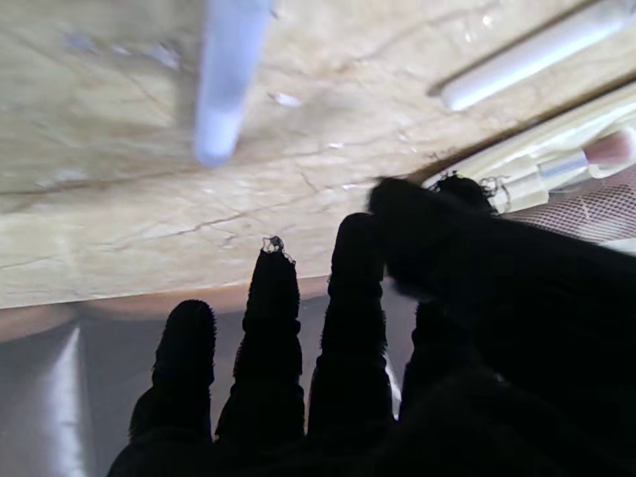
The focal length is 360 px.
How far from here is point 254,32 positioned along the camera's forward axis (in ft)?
0.31

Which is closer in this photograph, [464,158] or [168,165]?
[168,165]

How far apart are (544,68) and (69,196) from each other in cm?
21.8

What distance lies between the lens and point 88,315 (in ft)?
1.26

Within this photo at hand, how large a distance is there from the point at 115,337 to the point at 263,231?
0.23 meters

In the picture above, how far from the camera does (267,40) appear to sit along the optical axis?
110 millimetres

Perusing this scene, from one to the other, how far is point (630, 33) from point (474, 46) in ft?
0.23

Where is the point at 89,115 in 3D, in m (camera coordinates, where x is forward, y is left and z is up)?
(0.125, 0.079, 0.043)

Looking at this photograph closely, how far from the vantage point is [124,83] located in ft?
0.38

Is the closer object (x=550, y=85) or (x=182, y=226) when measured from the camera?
(x=550, y=85)

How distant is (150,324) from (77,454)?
13.2 cm

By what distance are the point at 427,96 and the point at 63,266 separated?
0.27 metres

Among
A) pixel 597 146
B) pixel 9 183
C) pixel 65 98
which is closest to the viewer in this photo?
pixel 65 98

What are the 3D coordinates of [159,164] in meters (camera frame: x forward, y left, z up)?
(0.164, 0.071, 0.033)

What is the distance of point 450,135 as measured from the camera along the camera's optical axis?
0.638 feet

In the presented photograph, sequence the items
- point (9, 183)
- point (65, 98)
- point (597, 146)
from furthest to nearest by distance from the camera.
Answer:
1. point (597, 146)
2. point (9, 183)
3. point (65, 98)

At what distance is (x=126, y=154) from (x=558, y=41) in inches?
6.90

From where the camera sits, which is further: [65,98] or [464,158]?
[464,158]

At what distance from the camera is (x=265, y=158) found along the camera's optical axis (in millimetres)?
179

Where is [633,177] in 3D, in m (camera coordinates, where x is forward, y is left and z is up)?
(0.269, -0.240, 0.046)

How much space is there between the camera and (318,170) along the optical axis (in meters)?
0.20

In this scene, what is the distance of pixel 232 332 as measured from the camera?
1.489 ft

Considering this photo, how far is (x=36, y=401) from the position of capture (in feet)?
1.08
